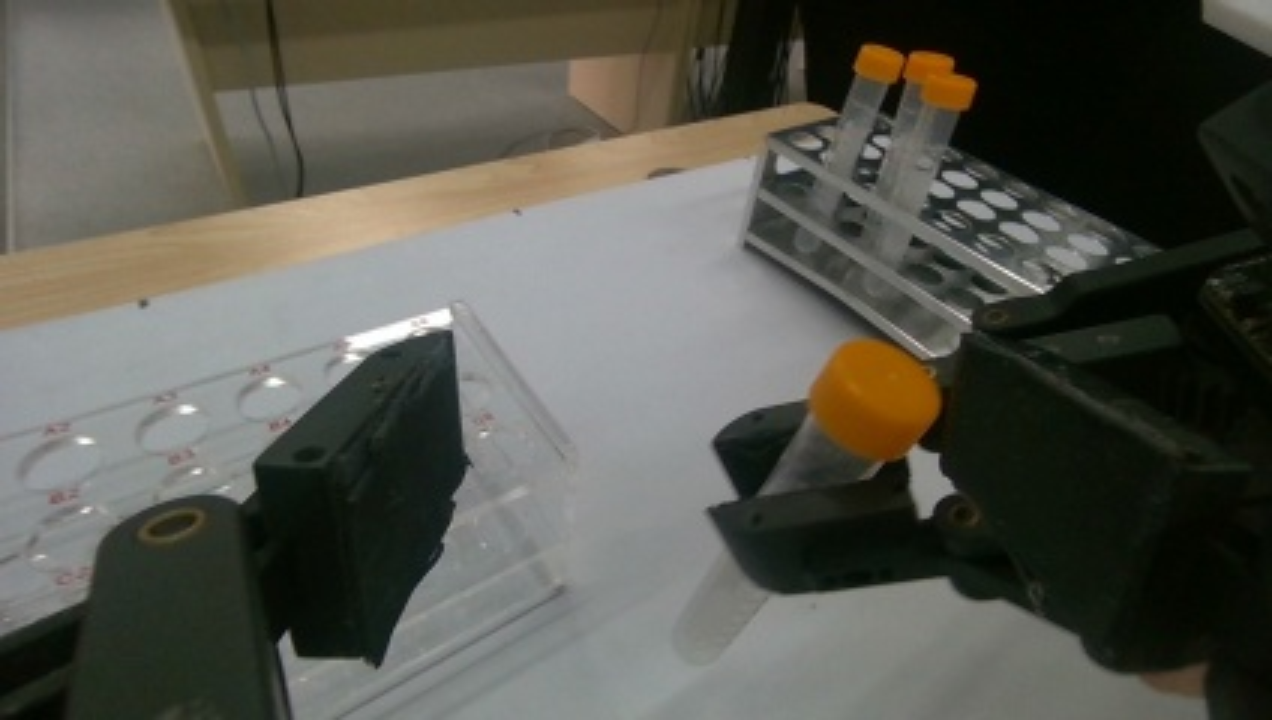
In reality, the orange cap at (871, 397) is 2 cm wide.
